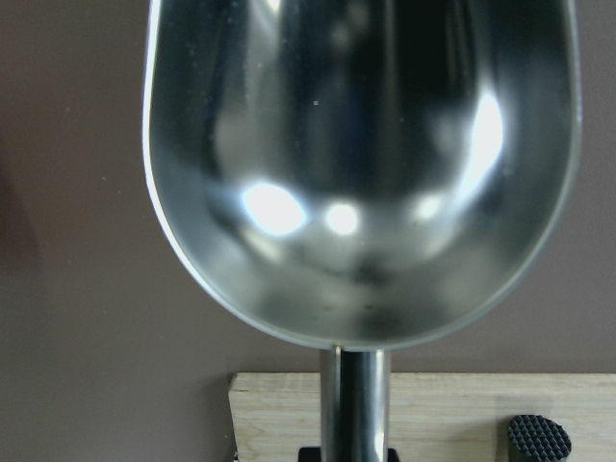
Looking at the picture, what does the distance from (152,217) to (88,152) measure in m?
0.049

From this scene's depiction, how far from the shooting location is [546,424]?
0.257m

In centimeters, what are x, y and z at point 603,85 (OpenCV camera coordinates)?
(13.8, -6.8, 20.9)

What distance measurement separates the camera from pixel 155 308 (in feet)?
0.927

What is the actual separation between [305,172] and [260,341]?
16.7cm

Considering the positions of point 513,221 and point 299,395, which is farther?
point 299,395

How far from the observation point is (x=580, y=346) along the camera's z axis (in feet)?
0.860

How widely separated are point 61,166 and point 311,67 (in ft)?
0.588

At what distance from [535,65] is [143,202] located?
20.6cm

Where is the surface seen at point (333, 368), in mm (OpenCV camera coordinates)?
(6, 33, 105)

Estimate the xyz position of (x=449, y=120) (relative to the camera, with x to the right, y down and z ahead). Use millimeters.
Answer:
(45, -35, 143)

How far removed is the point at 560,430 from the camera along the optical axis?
0.828ft

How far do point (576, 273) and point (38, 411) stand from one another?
37.5 cm

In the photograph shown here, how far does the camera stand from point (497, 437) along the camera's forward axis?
0.275 m

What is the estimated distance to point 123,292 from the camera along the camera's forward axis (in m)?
0.280

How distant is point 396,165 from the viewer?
5.73 inches

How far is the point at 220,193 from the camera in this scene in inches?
5.59

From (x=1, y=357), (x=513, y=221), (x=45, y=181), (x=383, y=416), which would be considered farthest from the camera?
(x=1, y=357)

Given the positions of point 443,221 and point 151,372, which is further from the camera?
point 151,372

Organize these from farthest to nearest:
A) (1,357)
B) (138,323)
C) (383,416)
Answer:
(1,357)
(138,323)
(383,416)

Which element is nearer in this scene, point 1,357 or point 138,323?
point 138,323

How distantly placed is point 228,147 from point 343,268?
5.3cm

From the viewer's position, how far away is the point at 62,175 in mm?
254
